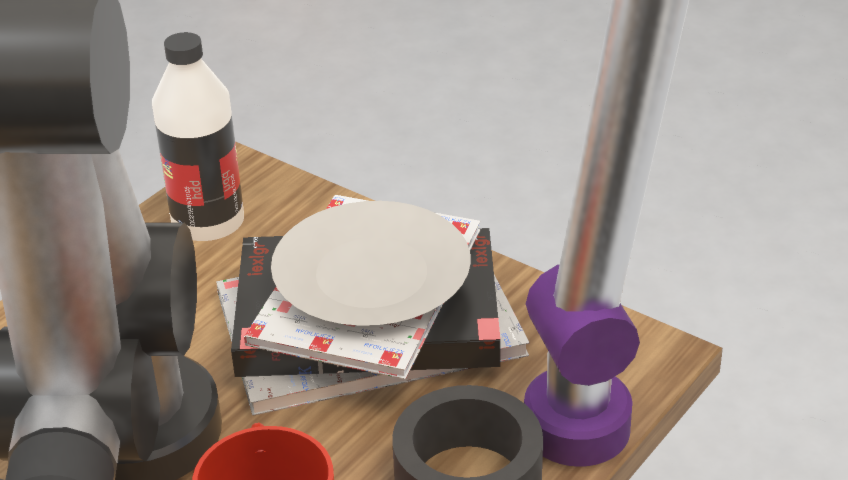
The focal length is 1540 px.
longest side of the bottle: 0.19 meters.
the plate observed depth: 1.21 meters.
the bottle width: 0.06 meters.
